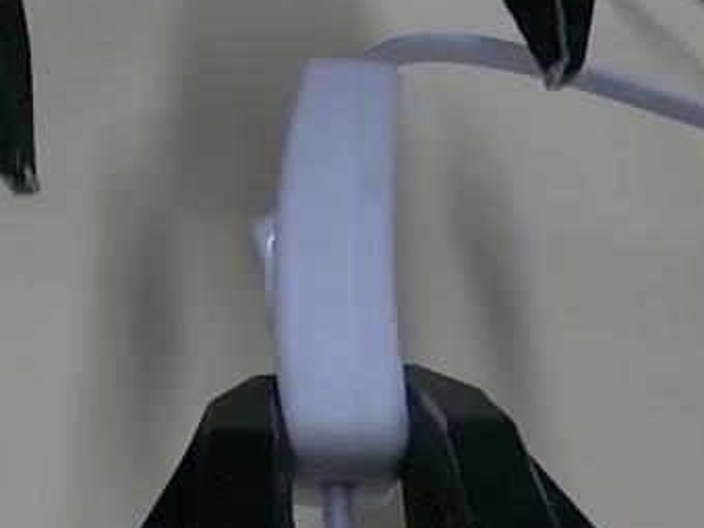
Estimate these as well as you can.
the spot at 350,162 to the spot at 112,348 straight line (m) = 0.111
the spot at 38,384 depth (m) = 0.179
the spot at 321,452 distance to camera (m) = 0.082
the spot at 520,214 depth (from camera) (m) = 0.229
camera depth of the spot at 350,162 (m) = 0.098
